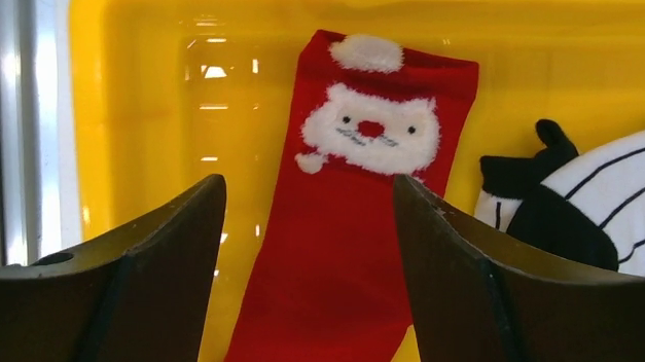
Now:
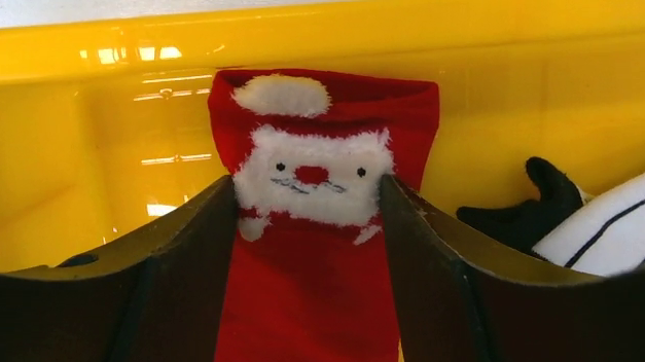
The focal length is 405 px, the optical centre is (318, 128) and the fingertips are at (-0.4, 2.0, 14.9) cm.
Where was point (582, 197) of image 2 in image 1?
[578, 150]
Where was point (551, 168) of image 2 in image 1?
[557, 126]
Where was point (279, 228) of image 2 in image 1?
[335, 168]
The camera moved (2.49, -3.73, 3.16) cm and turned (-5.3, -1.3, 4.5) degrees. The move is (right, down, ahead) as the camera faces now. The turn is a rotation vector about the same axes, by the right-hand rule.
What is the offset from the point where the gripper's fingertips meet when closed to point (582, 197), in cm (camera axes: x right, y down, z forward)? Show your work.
Same point in image 1: (578, 150)
Lens distortion: small
Without the rotation = (578, 150) rotated by (5.3, 1.3, -4.5) degrees = (591, 91)
Parallax in y = 91 − 197 = -106 px
Pixels from centre = 91 − 128 = -37 px
Depth = (focal length × move down − pixels from centre × move ahead) / parallax = (405 × (-3.73) − (-37) × 3.16) / (-106) = (-1510.65 − (-116.92)) / (-106) = -1393.73 / (-106) = 13.1 cm
Right of the camera ≈ 8.7 cm
Down from the camera ≈ 2.3 cm
Offset = (right, down, depth) − fingertips = (8.7, 2.3, 13.1) − (-0.4, 2.0, 14.9) = (9.1, 0.3, -1.8) cm
Between the fingers? no
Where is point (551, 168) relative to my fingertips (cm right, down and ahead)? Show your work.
Same point in image 1: (557, 126)
Lens distortion: small
Without the rotation = (557, 126) rotated by (5.3, 1.3, -4.5) degrees = (569, 69)
Parallax in y = 69 − 168 = -99 px
Pixels from centre = 69 − 128 = -59 px
Depth = (focal length × move down − pixels from centre × move ahead) / parallax = (405 × (-3.73) − (-59) × 3.16) / (-99) = (-1510.65 − (-186.44)) / (-99) = -1324.21 / (-99) = 13.4 cm
Right of the camera ≈ 7.9 cm
Down from the camera ≈ 1.3 cm
Offset = (right, down, depth) − fingertips = (7.9, 1.3, 13.4) − (-0.4, 2.0, 14.9) = (8.3, -0.7, -1.5) cm
Between the fingers? no
